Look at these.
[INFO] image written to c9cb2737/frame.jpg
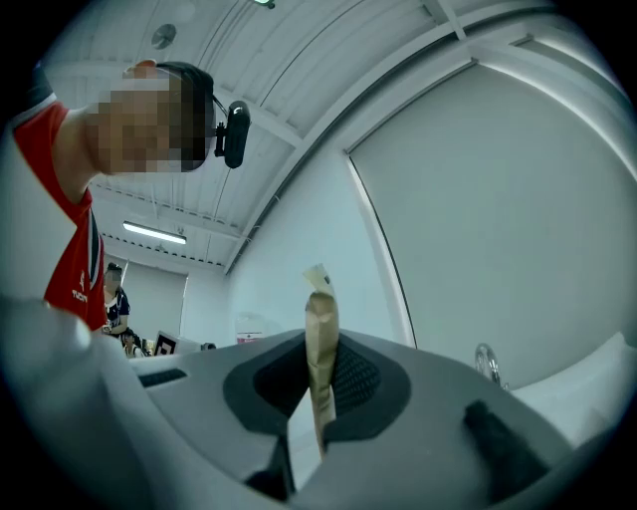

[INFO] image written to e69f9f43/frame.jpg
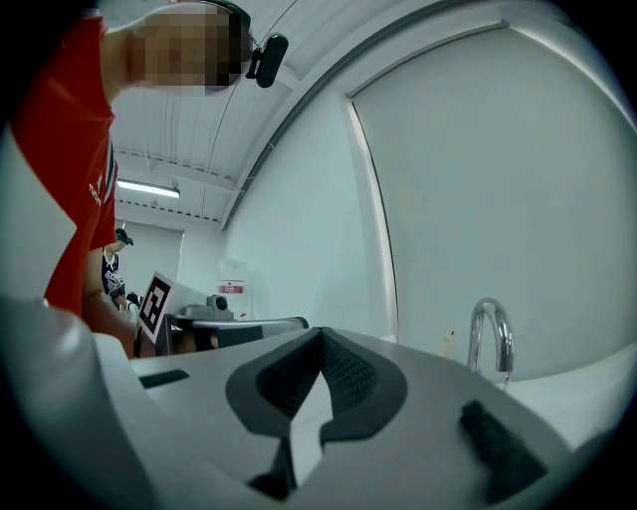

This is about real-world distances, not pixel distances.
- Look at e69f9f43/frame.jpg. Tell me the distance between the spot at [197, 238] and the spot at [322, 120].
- Approximately 3.970 m
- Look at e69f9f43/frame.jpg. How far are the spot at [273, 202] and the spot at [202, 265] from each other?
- Approximately 3.236 m
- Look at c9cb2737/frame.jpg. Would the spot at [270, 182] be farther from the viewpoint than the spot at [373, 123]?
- Yes
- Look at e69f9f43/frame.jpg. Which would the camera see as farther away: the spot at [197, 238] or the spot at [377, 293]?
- The spot at [197, 238]
